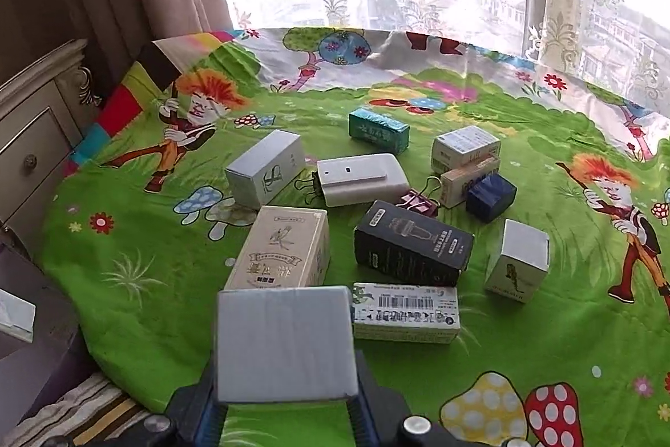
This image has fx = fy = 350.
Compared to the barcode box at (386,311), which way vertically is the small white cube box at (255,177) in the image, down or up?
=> up
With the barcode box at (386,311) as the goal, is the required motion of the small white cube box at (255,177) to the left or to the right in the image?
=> right
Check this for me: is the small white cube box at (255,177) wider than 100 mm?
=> No
